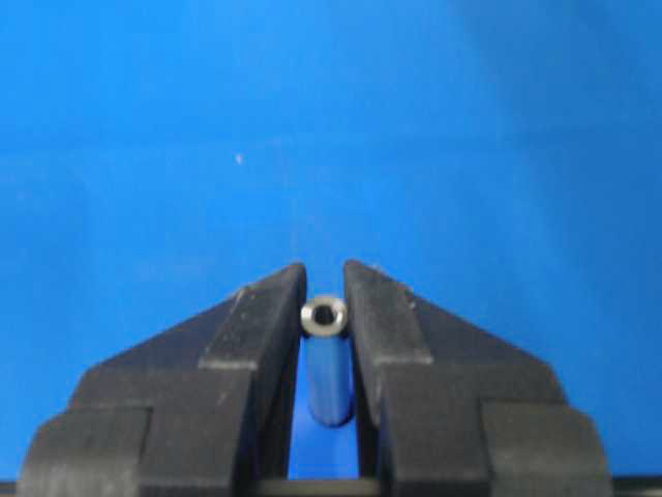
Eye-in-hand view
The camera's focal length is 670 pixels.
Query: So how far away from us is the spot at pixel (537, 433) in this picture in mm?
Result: 79mm.
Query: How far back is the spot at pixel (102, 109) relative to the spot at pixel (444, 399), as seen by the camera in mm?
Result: 204mm.
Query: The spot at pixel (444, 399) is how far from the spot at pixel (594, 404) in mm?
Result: 166mm.
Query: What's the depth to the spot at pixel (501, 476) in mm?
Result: 78mm.
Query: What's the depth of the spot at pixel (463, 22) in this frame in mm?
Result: 321mm.
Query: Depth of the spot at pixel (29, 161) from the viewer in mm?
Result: 274mm.
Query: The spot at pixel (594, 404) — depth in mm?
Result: 228mm.
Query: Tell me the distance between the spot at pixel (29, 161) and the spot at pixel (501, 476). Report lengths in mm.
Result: 251mm.
